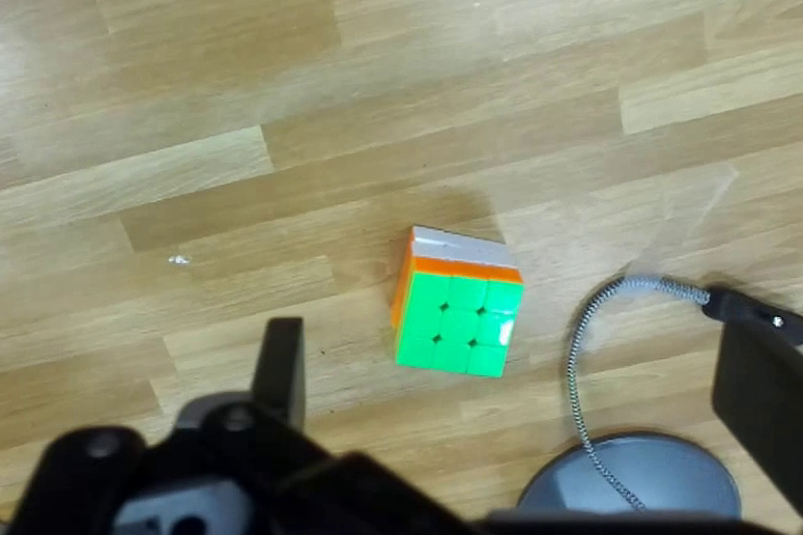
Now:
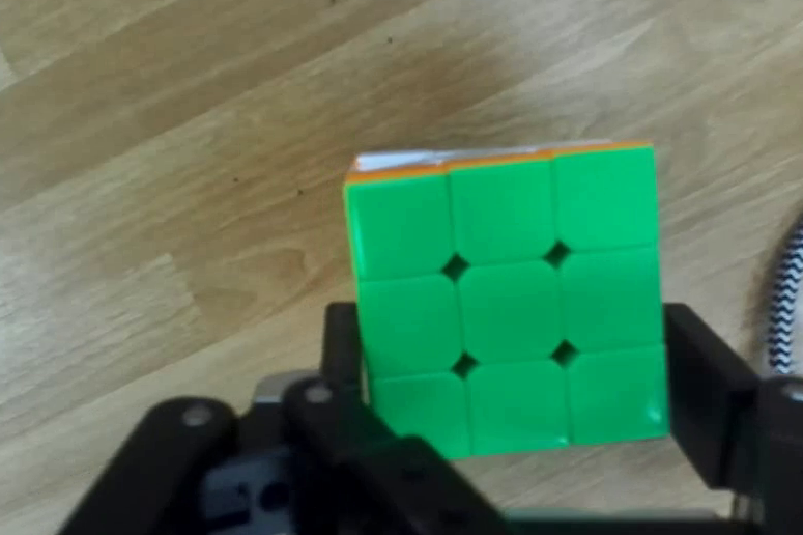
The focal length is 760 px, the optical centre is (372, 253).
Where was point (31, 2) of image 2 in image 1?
[289, 140]
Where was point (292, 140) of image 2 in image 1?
[392, 218]
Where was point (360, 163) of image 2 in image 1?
[417, 237]
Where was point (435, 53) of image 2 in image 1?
[463, 195]
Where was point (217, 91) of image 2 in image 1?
[363, 192]
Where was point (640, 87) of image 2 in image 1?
[547, 225]
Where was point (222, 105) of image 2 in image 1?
[364, 198]
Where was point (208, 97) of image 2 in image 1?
[359, 194]
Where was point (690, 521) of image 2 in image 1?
on the gripper
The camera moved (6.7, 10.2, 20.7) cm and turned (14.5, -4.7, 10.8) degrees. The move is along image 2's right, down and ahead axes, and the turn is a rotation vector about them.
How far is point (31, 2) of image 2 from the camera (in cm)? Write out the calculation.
Same point in image 1: (289, 140)
Lens distortion: small
Corrected for the turn = (289, 140) rotated by (-14.5, 4.7, -10.8) degrees = (350, 344)
Parallax in y = 344 - 2 = 342 px
Pixels from centre = 344 - 253 = 91 px
Depth = (focal length * move down - pixels from centre * move ahead) / parallax = (760 * 10.2 - 91 * 20.7) / 342 = (7752 - 1883.7) / 342 = 5868.3 / 342 = 17.2 cm
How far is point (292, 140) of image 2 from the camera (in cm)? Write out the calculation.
Same point in image 1: (392, 218)
Lens distortion: small
Corrected for the turn = (392, 218) rotated by (-14.5, 4.7, -10.8) degrees = (467, 403)
Parallax in y = 403 - 140 = 263 px
Pixels from centre = 403 - 253 = 150 px
Depth = (focal length * move down - pixels from centre * move ahead) / parallax = (760 * 10.2 - 150 * 20.7) / 263 = (7752 - 3105) / 263 = 4647 / 263 = 17.7 cm
